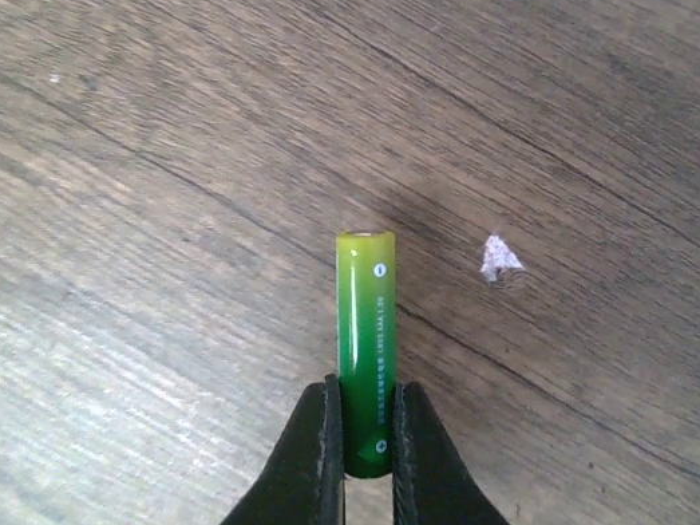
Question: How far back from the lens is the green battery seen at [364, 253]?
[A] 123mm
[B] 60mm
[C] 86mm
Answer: C

